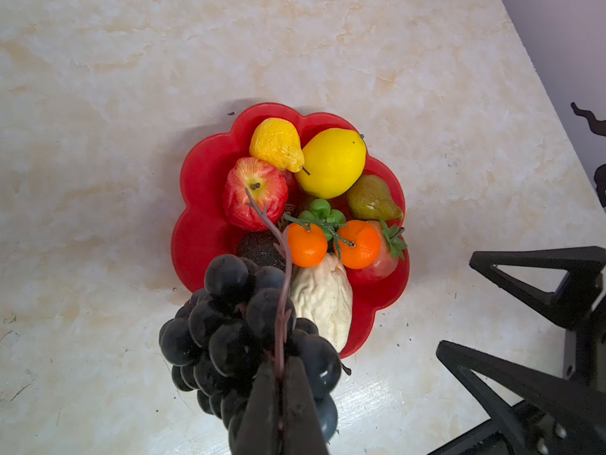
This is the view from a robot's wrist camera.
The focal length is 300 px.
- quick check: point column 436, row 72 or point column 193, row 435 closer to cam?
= point column 193, row 435
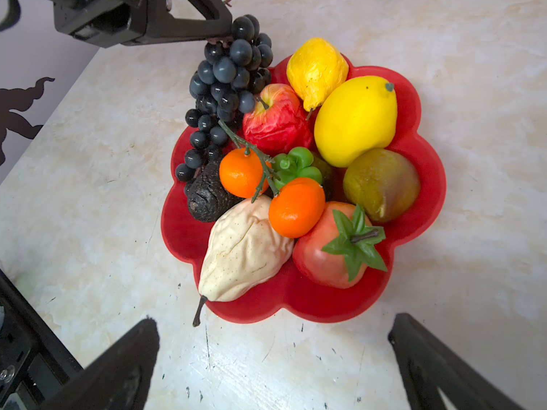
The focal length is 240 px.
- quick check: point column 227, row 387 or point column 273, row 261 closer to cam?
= point column 273, row 261
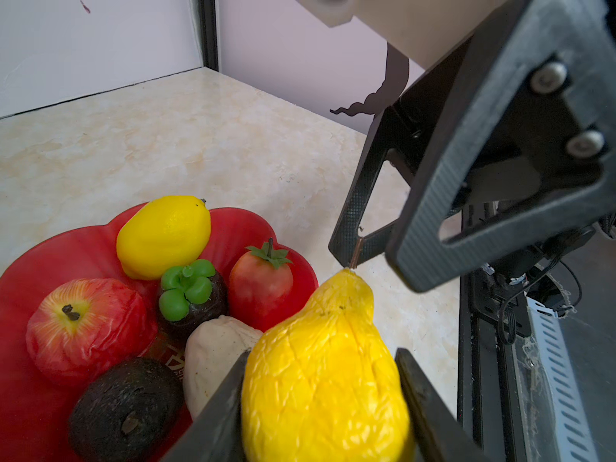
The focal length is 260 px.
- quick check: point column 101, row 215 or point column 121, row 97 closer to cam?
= point column 101, row 215
